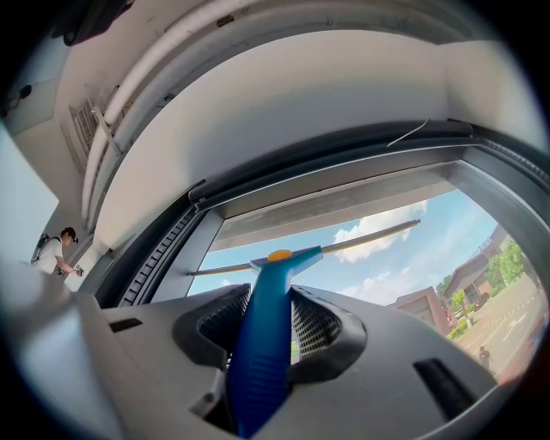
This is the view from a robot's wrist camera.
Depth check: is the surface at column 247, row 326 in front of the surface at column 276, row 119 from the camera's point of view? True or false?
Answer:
true
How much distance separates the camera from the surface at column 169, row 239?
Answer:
18.7 centimeters
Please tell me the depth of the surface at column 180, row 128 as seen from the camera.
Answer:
25.6 centimeters
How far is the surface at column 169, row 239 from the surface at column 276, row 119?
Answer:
32.8 centimeters
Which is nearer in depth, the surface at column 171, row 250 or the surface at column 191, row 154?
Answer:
the surface at column 171, row 250
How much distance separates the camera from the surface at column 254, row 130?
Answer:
26.6 centimeters
